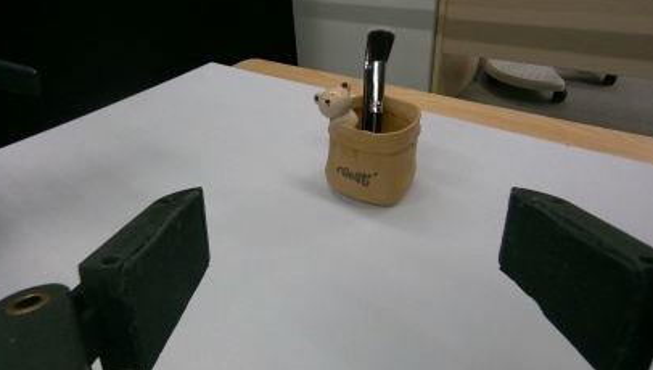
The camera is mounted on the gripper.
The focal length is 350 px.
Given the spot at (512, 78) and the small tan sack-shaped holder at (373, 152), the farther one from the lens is the spot at (512, 78).
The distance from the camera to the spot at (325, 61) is 176.3 cm.
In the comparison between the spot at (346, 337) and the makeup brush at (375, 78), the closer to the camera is the spot at (346, 337).
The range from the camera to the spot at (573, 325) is 7.7 cm.
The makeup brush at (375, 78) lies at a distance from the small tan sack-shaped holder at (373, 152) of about 7.8 cm.
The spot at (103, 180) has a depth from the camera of 38.6 cm.
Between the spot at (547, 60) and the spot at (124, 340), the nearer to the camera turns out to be the spot at (124, 340).
